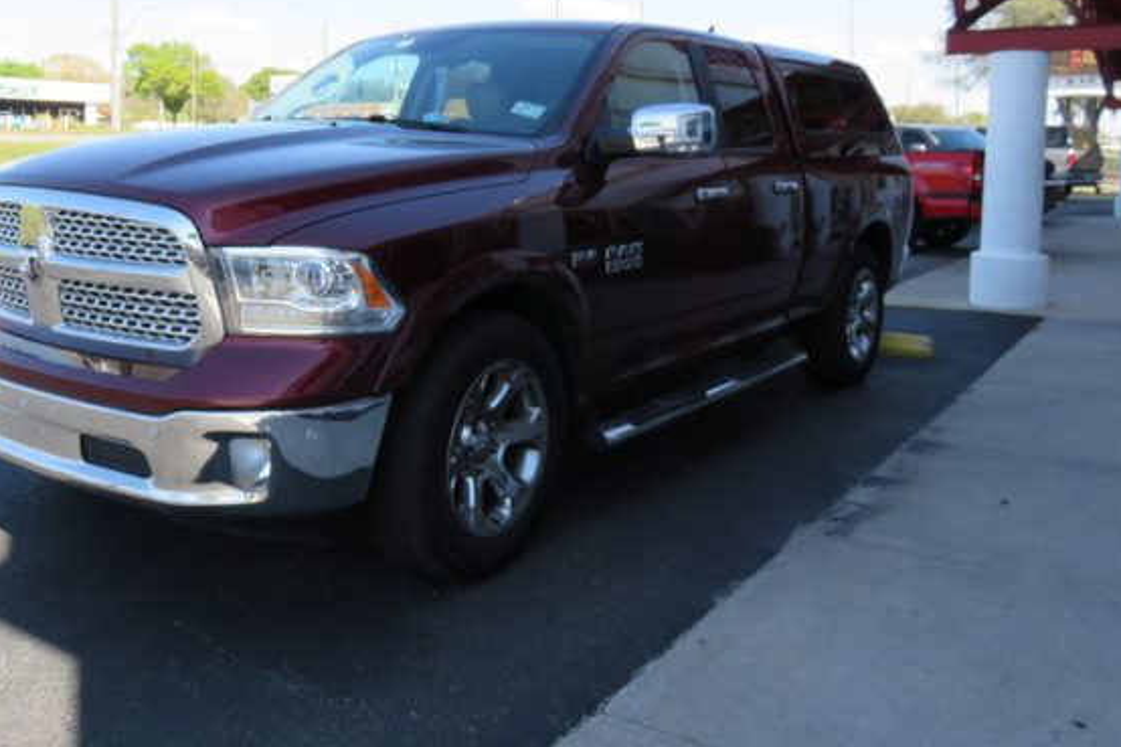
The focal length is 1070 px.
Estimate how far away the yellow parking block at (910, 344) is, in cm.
741.8
